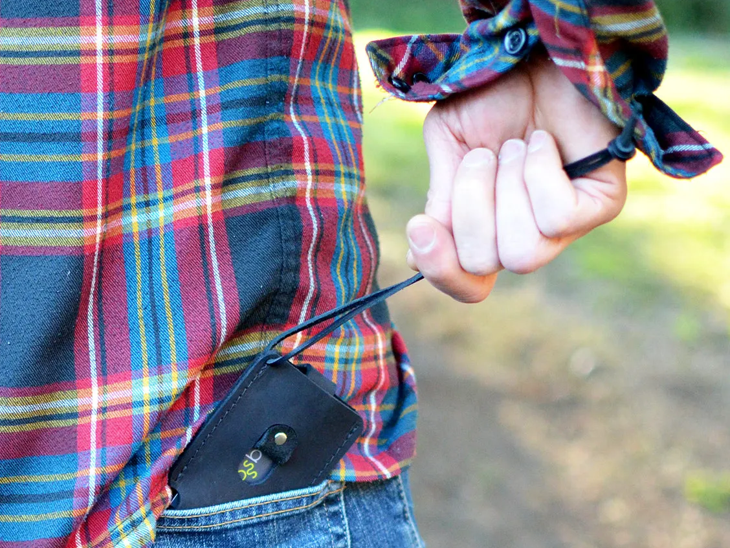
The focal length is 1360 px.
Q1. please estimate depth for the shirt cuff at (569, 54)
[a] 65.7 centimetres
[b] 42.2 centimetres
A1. [a] 65.7 centimetres

